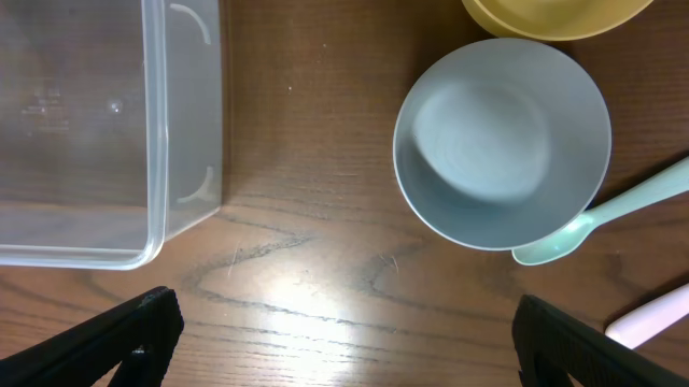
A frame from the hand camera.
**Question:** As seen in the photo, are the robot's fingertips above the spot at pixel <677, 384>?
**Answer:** Yes.

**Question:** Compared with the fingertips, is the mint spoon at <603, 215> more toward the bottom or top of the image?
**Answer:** The mint spoon at <603, 215> is nearer the top of the image than the fingertips.

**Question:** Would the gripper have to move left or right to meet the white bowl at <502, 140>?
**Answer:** Right for the white bowl at <502, 140>.

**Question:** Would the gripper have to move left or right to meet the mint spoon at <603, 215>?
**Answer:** Right for the mint spoon at <603, 215>.

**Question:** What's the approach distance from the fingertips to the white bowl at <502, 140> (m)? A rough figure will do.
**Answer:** Roughly 0.16 m.

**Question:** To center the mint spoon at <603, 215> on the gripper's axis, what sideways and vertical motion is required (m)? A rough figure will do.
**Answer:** Go 0.18 m to the right and 0.04 m down.

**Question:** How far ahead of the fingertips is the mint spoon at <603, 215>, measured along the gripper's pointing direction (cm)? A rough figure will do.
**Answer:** 14 cm in the pointing direction.

